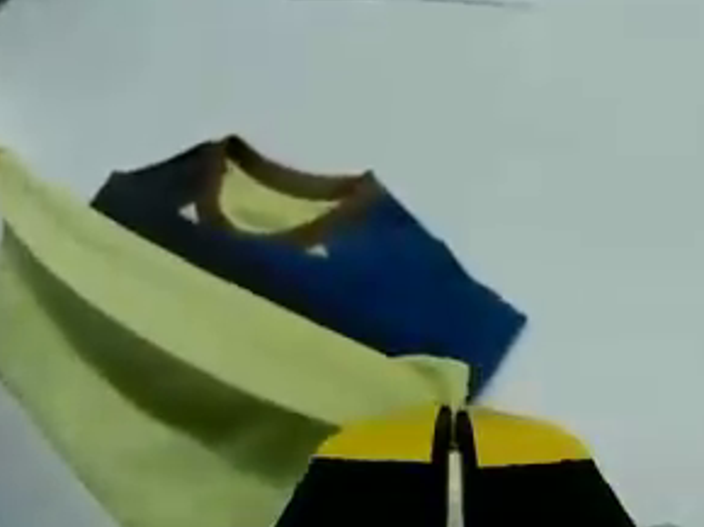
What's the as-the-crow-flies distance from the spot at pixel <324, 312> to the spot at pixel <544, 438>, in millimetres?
approx. 182 mm
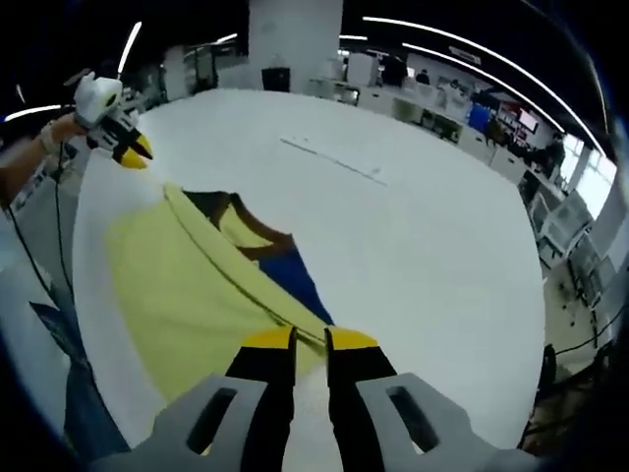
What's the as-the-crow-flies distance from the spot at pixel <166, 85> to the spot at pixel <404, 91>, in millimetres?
approx. 6420 mm
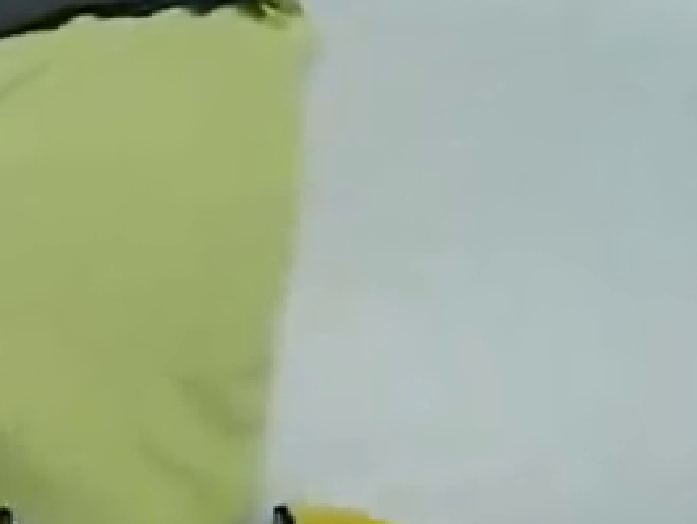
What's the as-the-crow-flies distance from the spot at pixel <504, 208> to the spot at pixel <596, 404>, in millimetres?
approx. 67 mm
